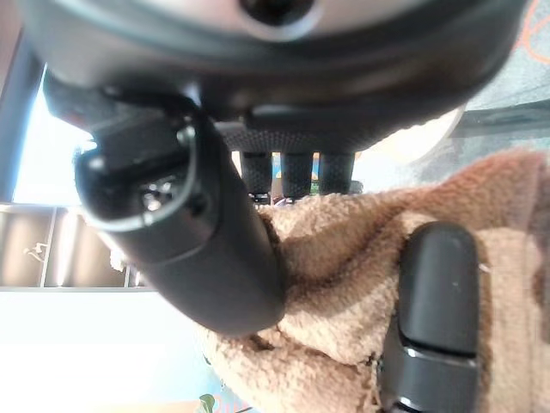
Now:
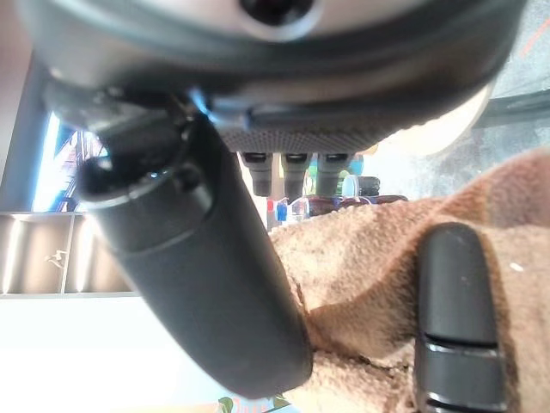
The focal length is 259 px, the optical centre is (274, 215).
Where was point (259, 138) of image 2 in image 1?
on the gripper
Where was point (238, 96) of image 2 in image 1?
on the gripper
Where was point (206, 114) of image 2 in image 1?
on the gripper
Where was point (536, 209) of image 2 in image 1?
moved
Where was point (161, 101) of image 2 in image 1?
on the gripper
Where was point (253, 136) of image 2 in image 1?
on the gripper
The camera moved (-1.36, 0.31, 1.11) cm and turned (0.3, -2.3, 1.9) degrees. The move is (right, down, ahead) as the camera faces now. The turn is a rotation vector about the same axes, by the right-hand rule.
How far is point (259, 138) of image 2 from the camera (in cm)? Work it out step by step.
Same point in image 1: it moves with the camera, so can't triangulate
Depth by eye: about 7.8 cm
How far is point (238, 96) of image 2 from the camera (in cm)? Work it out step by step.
Same point in image 1: it moves with the camera, so can't triangulate
Depth by eye: about 5.4 cm
